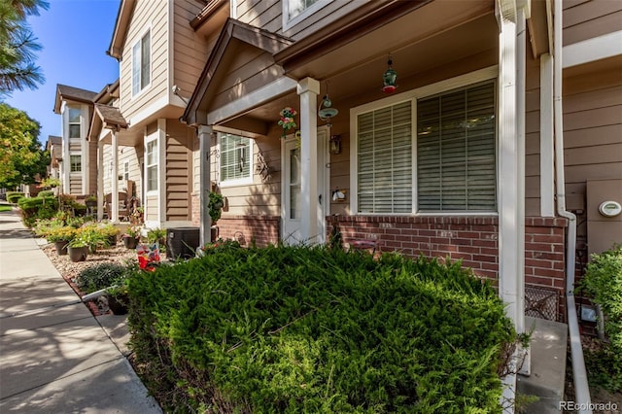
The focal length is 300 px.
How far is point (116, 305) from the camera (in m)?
3.31
